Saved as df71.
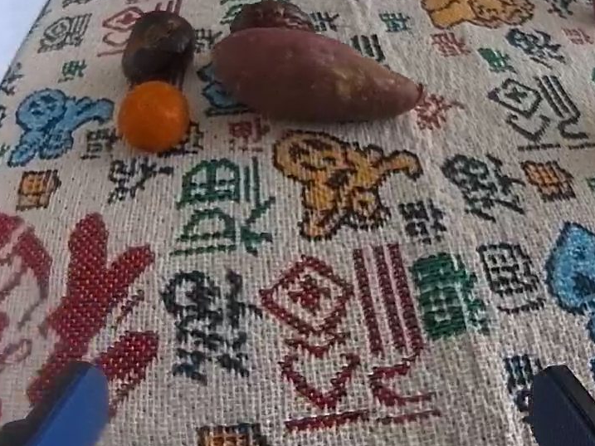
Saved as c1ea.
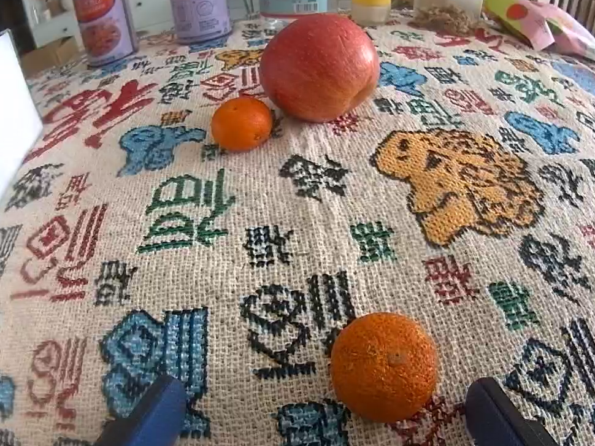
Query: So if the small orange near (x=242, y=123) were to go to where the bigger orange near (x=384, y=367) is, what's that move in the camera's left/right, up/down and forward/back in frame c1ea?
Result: 58 mm right, then 105 mm down, then 86 mm back
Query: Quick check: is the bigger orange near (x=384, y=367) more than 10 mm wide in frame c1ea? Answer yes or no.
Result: yes
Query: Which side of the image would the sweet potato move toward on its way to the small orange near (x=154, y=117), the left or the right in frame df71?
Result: left
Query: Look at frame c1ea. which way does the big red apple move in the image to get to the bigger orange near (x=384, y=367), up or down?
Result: down
